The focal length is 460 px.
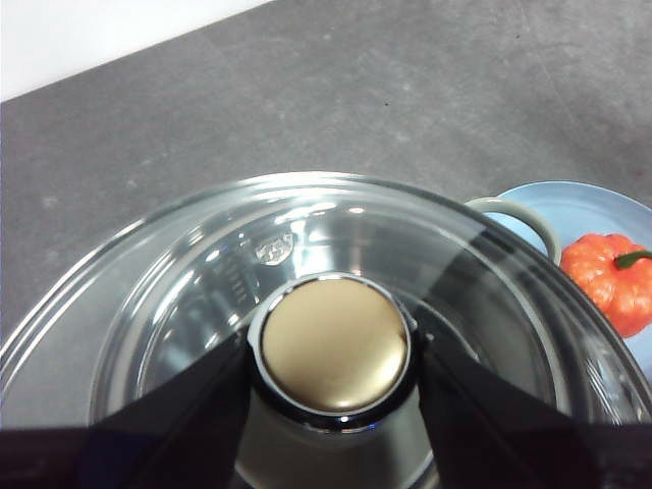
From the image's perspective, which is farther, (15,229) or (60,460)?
(15,229)

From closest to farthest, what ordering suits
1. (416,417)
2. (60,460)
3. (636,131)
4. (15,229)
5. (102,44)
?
(60,460) < (416,417) < (15,229) < (636,131) < (102,44)

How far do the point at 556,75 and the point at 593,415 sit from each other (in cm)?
52.7

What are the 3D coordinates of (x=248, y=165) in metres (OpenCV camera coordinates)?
(-0.090, -0.084, 0.488)

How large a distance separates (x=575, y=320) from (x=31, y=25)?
1.998 ft

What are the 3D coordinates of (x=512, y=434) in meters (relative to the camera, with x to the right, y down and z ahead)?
(0.029, 0.030, 0.074)

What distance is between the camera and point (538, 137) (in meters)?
0.505

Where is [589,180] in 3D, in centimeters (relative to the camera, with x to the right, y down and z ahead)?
(25.7, -6.5, 46.8)

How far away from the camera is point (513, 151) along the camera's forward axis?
1.617 feet

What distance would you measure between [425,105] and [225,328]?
0.430 meters

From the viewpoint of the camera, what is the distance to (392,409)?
10.5cm

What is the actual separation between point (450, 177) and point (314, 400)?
0.403 meters

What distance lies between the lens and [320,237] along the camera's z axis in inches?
7.69

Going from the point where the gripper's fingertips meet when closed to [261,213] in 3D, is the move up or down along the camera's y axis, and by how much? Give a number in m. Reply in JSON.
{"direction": "up", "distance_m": 0.040}

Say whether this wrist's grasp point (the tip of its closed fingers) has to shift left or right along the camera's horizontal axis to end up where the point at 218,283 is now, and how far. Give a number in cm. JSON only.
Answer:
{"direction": "left", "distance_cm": 4.6}

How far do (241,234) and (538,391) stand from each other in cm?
12.6

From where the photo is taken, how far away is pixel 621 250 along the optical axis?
358 millimetres

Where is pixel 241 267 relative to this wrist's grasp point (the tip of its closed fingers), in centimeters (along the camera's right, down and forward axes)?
(-3.7, -1.8, 5.6)

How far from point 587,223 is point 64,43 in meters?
0.603

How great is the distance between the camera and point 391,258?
193 millimetres

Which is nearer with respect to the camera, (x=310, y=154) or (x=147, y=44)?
(x=310, y=154)

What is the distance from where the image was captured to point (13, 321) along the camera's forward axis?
15.50 inches

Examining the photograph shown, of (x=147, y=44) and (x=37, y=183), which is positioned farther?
(x=147, y=44)

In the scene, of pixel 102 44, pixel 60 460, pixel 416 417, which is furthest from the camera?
pixel 102 44

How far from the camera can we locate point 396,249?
19.2 centimetres

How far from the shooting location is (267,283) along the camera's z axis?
19.3 cm

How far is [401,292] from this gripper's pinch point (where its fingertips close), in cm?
6.9
